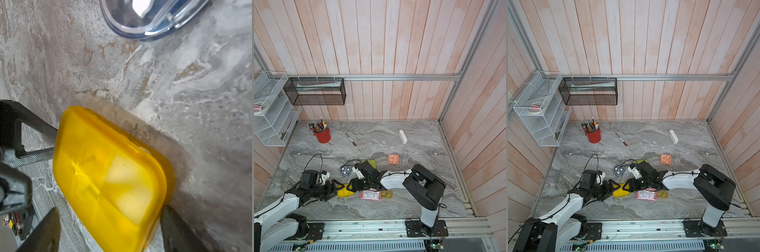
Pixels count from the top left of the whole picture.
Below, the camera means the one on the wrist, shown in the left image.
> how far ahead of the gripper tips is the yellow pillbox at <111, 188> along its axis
0.011 meters
